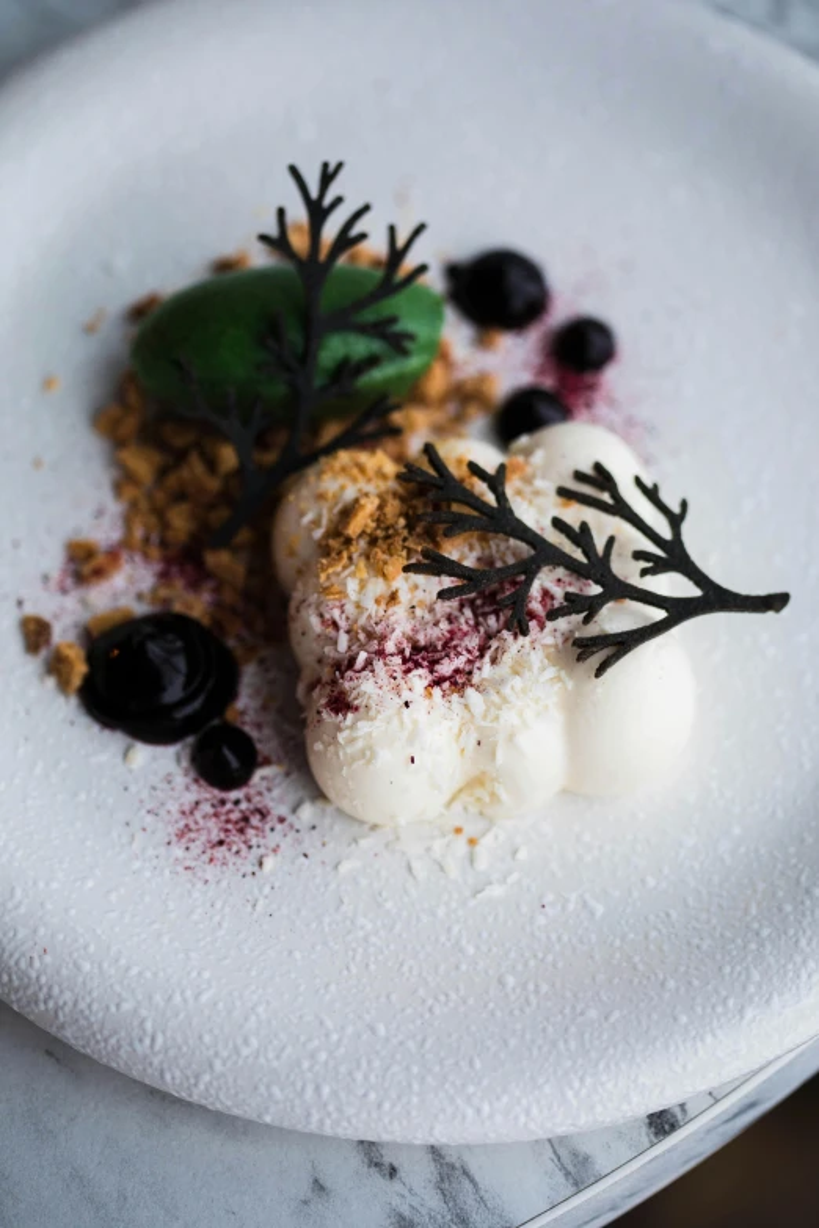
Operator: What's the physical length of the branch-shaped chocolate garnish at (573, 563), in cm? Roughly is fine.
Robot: Around 7 centimetres
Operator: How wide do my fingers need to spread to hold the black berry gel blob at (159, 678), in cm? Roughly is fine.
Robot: Around 3 centimetres
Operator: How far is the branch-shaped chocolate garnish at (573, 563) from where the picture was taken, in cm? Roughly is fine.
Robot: Around 35 centimetres
